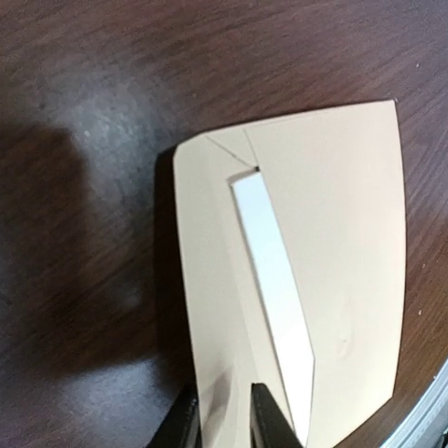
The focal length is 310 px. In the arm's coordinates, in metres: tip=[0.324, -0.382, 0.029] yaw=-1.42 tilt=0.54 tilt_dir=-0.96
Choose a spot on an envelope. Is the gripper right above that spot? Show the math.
Envelope: at (328, 163)
Going straight down, the gripper lands at: (200, 365)
Gap right in the image ≈ 0.058 m
Gap up in the image ≈ 0.075 m
Image right, in the arm's axes = (cos(yaw), sin(yaw)) = (cos(-1.42), sin(-1.42)) = (0.150, -0.989)
Image up, in the arm's axes = (-sin(yaw), cos(yaw)) = (0.989, 0.150)
Move = gap right × image right + gap up × image up = 0.058 × (0.150, -0.989) + 0.075 × (0.989, 0.150) = (0.083, -0.046) m
Goal = tip + move = (0.324, -0.382) + (0.083, -0.046) = (0.407, -0.428) m
Length of the move = √(0.083² + (-0.046)²) = 0.095 m
Lined up (within 0.02 m)? 0.095 ≥ 0.02, so no
